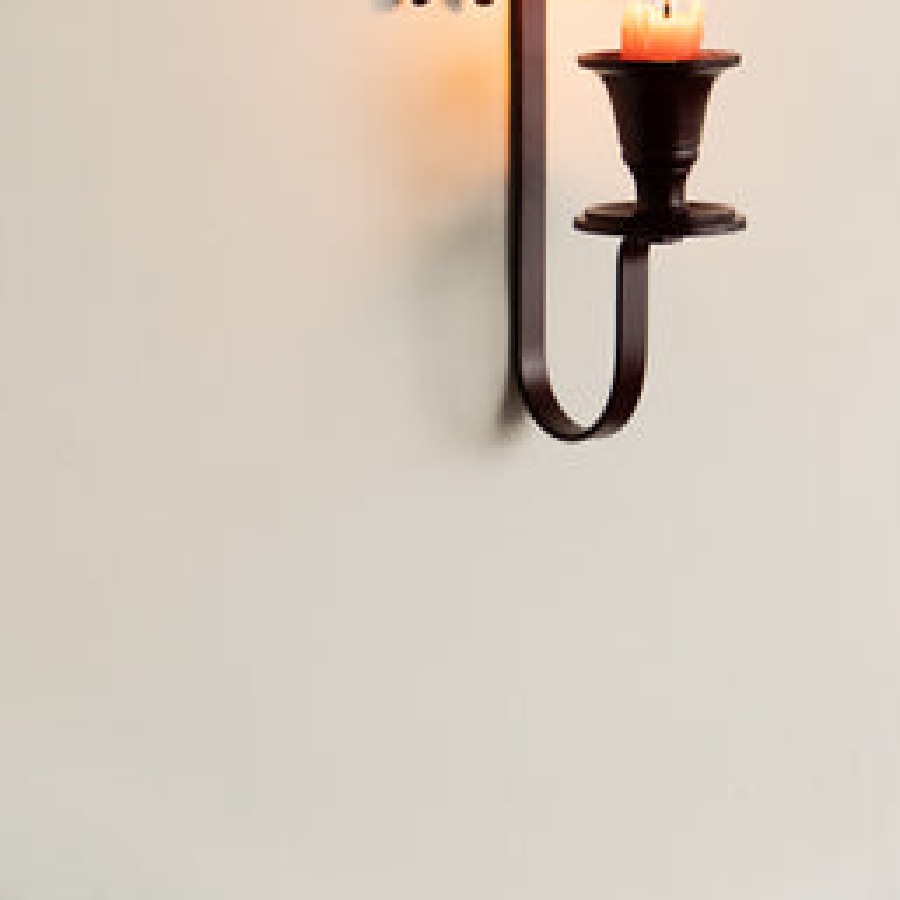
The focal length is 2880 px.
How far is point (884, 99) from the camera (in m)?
1.075
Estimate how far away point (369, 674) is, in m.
0.934
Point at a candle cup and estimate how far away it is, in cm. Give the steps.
Pixel: (660, 145)
Edges: (660, 61), (663, 239)
Size in the image = √((663 - 660)² + (239 - 61)²) = 178 px
True size ≈ 5.8 cm
Distance = focal length · true size / size in the image = 2880 · 5.8 / 178 = 93.8 cm
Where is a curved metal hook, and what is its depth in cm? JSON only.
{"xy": [537, 176], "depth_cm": 97.6}
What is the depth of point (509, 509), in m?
0.972
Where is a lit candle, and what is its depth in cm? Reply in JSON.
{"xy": [663, 15], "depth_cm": 94.3}
